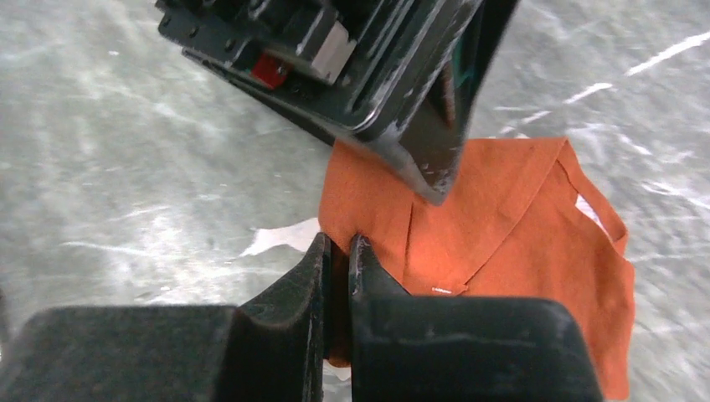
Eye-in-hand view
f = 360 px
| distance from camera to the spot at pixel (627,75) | 203 mm |
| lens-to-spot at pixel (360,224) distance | 157 mm |
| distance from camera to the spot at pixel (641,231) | 184 mm |
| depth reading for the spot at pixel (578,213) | 179 mm |
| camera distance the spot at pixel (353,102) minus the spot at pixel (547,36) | -137 mm |
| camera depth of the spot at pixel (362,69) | 69 mm |
